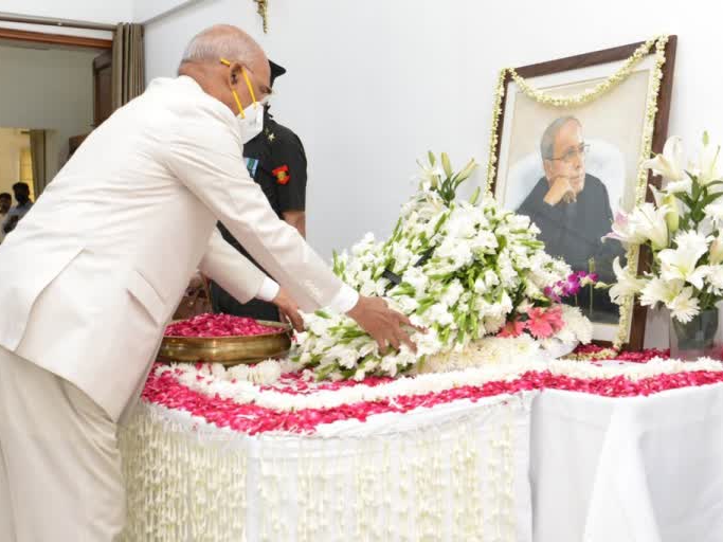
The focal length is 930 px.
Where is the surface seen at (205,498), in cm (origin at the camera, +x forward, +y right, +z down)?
(180, -30, 44)

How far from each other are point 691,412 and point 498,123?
4.36ft

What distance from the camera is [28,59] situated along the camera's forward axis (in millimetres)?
9188

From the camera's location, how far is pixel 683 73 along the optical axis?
103 inches

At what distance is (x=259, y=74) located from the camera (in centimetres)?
221

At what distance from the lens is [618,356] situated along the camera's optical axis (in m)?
2.54

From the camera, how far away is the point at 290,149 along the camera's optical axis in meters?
3.51

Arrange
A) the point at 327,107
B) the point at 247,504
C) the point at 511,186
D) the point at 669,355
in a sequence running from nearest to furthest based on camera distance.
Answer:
the point at 247,504 → the point at 669,355 → the point at 511,186 → the point at 327,107

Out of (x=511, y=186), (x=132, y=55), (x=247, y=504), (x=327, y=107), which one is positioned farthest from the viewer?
(x=132, y=55)

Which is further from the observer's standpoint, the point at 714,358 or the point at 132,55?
the point at 132,55

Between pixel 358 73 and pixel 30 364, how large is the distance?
2.40 metres

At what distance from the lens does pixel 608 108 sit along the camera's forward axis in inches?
108

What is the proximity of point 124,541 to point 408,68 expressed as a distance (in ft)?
7.13

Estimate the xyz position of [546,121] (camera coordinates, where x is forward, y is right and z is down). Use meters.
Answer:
(2.90, 0.58, -0.47)

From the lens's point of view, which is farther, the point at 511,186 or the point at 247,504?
the point at 511,186

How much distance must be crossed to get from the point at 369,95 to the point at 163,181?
6.67 ft

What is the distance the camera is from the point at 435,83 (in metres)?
3.48

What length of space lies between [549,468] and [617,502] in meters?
0.21

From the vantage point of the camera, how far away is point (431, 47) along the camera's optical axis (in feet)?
11.5

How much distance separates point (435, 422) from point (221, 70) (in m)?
0.96

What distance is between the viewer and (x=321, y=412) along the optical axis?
5.84 feet

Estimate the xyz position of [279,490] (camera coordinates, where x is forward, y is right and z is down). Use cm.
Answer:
(168, -15, 40)

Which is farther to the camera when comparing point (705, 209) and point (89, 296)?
point (705, 209)
